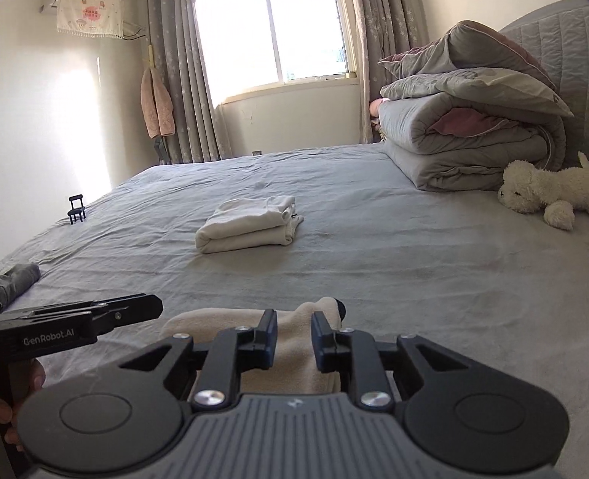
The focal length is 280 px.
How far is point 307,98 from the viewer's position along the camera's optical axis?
231.4 centimetres

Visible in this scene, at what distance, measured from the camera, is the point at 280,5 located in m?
2.029

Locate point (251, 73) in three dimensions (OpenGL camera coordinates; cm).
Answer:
(-40.7, 158.6, -235.6)

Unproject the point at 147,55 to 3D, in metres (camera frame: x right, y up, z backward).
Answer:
(-1.459, 1.845, -2.100)

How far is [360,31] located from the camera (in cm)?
182.6

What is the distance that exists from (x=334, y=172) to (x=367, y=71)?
162.6 cm

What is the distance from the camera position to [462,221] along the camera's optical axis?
0.466m

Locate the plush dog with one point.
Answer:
(546, 193)

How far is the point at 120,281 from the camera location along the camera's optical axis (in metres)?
0.444

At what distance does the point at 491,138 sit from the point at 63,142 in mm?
2454

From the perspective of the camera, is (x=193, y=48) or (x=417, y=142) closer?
(x=417, y=142)

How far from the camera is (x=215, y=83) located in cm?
231.4

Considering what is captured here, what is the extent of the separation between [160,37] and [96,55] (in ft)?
2.353

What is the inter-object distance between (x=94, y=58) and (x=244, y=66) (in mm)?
1444

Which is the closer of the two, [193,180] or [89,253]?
[89,253]

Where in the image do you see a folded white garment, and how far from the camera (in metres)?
(251, 226), 0.487 metres

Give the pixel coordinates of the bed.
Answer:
(405, 262)

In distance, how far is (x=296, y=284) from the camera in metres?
0.380

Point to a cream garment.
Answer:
(291, 346)

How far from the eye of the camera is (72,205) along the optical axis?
0.969m
